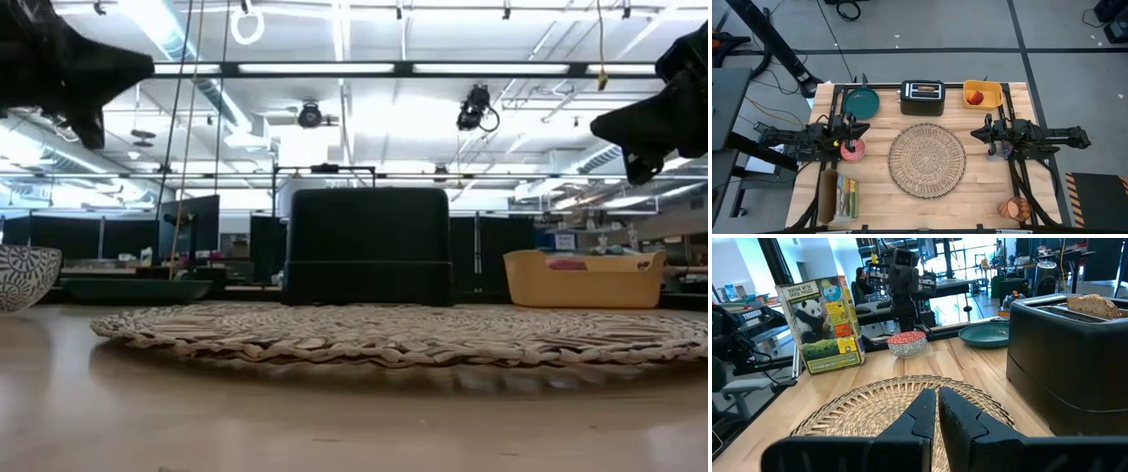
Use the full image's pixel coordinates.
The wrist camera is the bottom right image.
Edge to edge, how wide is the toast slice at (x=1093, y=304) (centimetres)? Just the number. 2.6
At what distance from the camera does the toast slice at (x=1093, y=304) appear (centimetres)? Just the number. 27.0
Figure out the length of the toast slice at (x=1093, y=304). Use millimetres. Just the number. 73
